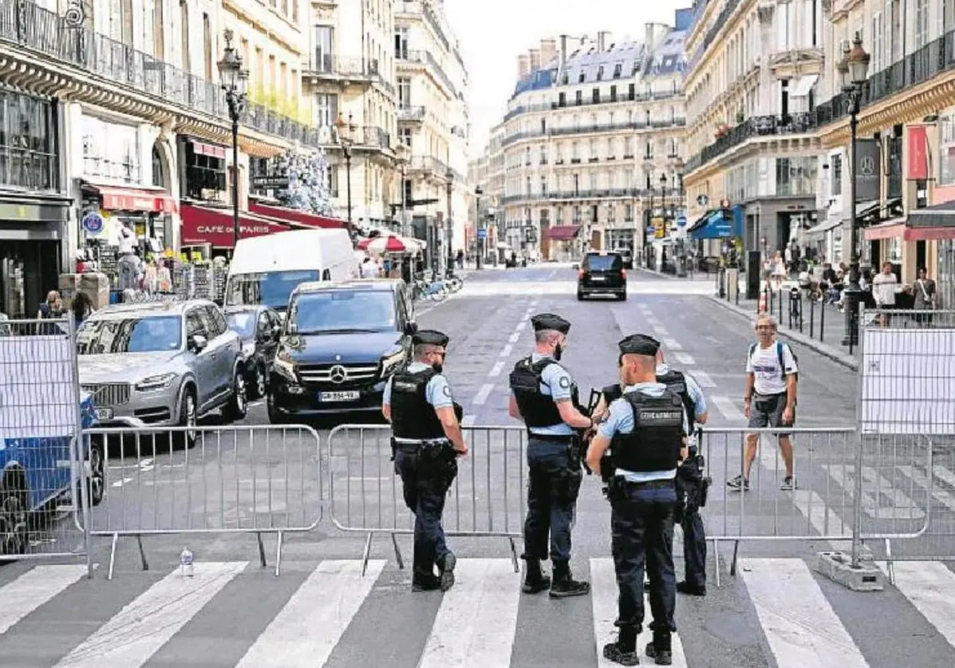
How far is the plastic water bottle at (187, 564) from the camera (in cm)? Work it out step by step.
Opposite edges: (186, 548), (187, 577)
True size: about 21.2 cm
Apparent size = sqrt((187 - 186)^2 + (577 - 548)^2) = 29 px
Focal length: about 1300 px
Distance from the camera = focal length * true size / apparent size = 1300 * 21.2 / 29 = 950.3 cm
